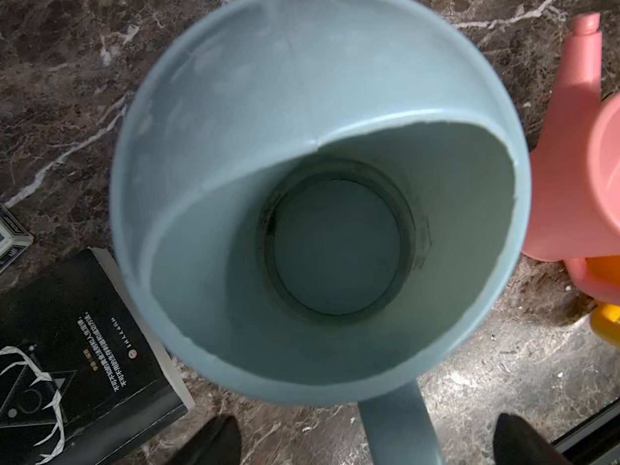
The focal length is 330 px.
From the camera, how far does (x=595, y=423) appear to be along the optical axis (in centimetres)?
25.3

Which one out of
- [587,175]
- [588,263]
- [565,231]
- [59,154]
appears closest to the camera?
[587,175]

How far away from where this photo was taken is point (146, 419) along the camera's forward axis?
10.98 inches

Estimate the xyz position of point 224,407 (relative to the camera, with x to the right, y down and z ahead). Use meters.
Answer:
(-0.068, 0.135, 0.289)

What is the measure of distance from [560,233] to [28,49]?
46.6 cm

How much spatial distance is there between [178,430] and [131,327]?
0.088 m

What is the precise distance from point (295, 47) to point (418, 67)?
24 mm

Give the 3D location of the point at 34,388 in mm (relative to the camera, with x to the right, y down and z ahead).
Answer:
(-205, 112, 290)

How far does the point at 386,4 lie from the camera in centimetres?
7.2

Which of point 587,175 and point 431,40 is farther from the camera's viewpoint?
point 587,175

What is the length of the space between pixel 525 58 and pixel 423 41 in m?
0.318

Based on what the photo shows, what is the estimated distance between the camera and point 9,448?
28.6 cm

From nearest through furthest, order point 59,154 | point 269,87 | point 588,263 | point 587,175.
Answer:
point 269,87 → point 587,175 → point 588,263 → point 59,154

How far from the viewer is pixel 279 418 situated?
28.3 centimetres

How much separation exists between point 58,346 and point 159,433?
0.100 metres

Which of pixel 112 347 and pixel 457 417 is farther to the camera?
pixel 112 347

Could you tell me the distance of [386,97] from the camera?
0.201ft

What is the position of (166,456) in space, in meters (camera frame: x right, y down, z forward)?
(-0.113, 0.169, 0.290)

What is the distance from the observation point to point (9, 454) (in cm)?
28.5

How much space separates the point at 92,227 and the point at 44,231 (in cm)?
3.9

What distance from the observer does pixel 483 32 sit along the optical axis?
30.5 centimetres

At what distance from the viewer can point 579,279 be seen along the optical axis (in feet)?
0.805

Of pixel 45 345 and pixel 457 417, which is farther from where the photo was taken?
pixel 45 345
